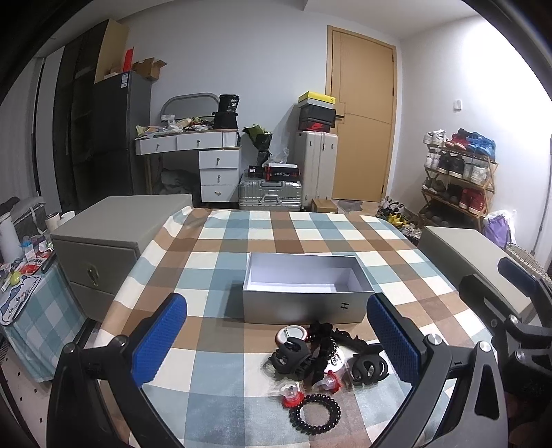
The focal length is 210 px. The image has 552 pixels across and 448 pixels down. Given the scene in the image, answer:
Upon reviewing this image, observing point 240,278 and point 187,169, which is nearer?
point 240,278

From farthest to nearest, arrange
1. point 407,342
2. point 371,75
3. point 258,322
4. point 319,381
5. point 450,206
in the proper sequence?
point 371,75 → point 450,206 → point 258,322 → point 319,381 → point 407,342

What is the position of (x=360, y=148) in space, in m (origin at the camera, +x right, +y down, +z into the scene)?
(0.957, -0.993, 2.150)

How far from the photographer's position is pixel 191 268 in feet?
1.302

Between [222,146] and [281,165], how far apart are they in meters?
0.529

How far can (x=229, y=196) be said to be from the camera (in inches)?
70.84

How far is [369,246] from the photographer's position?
0.519 m

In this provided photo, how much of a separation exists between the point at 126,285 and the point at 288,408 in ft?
1.058

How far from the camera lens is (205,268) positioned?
0.399 m

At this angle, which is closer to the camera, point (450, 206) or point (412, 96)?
point (450, 206)

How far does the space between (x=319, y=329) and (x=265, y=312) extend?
7.8cm

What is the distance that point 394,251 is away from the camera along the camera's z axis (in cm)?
49.9

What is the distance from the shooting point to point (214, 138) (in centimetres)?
153.7

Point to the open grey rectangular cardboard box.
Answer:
(303, 292)

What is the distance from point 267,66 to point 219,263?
2160mm

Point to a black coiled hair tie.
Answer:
(314,412)

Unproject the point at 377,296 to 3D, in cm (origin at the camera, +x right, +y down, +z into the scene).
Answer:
(5.2, 3.1, 9.7)

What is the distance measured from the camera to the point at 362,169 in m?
2.260

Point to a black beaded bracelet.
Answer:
[322,345]

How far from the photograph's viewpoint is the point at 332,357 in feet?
0.760
